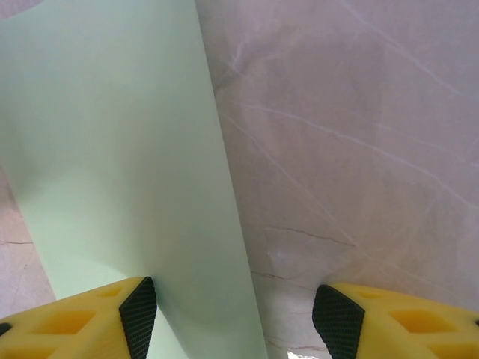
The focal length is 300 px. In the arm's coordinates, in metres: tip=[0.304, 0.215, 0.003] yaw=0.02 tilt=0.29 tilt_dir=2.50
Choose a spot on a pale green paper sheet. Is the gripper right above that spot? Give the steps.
Pale green paper sheet: pixel (114, 158)
Going straight down, the gripper lands at: (240, 291)
Error right in the image: about -0.039 m
Error up in the image: about 0.041 m
Image right, in the arm's axes = (cos(yaw), sin(yaw)) = (cos(0.02), sin(0.02)) = (1.000, 0.020)
Image up, in the arm's axes = (-sin(yaw), cos(yaw)) = (-0.020, 1.000)
Move = error right * image right + error up * image up = -0.039 * (1.000, 0.020) + 0.041 * (-0.020, 1.000) = (-0.040, 0.040) m
Target = tip + move = (0.304, 0.215) + (-0.040, 0.040) = (0.264, 0.255) m
Distance to move = sqrt((-0.040)^2 + 0.040^2) = 0.057 m
Lined up (within 0.02 m)? 0.057 >= 0.02, so no
